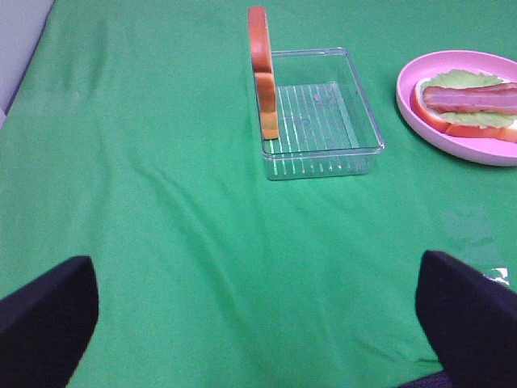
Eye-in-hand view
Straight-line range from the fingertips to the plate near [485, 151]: 41.2 centimeters.
